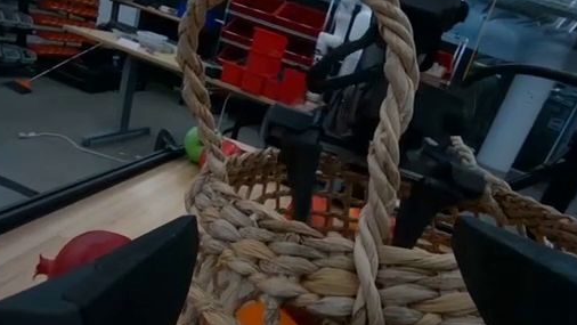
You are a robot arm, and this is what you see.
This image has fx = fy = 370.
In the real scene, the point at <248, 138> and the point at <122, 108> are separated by 1.10 m, point to point.
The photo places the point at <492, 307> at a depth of 0.09 m.
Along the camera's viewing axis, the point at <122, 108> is 3.18 m out.
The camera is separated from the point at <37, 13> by 4.17 m.
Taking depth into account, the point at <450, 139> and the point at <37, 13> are 5.14 m apart.
